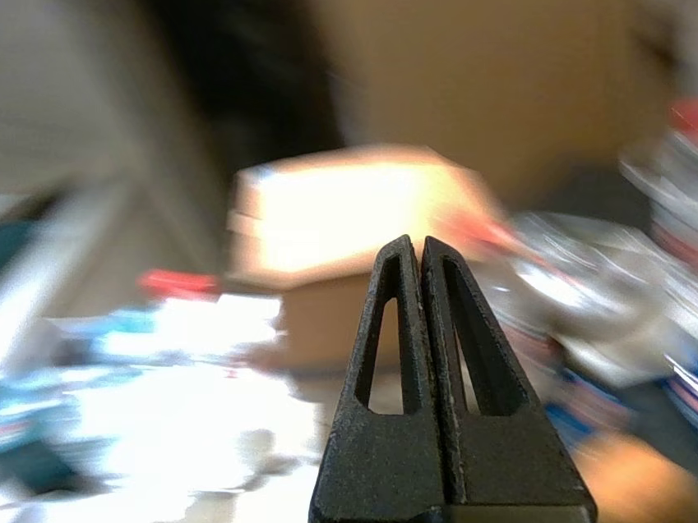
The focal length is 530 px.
the surface at column 308, row 386 distance from viewpoint: 66.4 cm
the surface at column 410, row 198 z-depth: 65.3 cm
distance camera to the surface at column 127, row 442: 60.5 cm
the surface at column 344, row 214 depth (from camera): 64.2 cm
